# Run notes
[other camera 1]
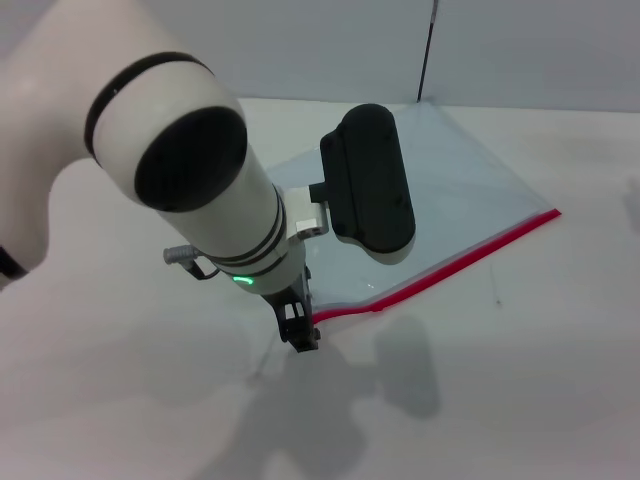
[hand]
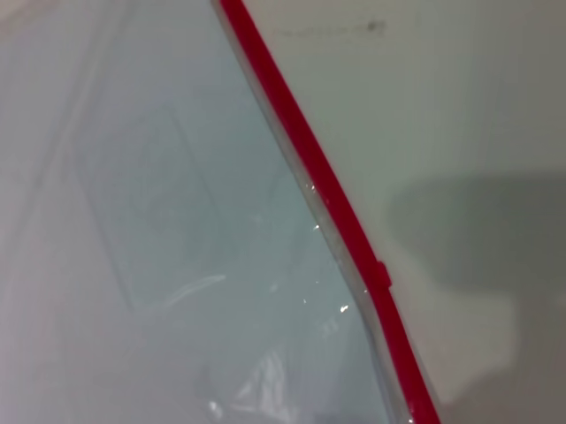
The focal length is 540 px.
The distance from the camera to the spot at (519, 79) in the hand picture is 9 inches.
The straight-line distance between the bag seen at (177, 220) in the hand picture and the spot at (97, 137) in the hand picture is 3 inches.
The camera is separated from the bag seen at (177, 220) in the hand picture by 11 inches.
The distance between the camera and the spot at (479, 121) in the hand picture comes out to 9 inches.
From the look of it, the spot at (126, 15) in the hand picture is 12 inches from the camera.
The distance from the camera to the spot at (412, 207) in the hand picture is 10 inches.
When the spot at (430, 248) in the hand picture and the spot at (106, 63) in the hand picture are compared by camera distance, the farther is the spot at (106, 63) in the hand picture.
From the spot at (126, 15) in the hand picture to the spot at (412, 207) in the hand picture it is 8 inches.
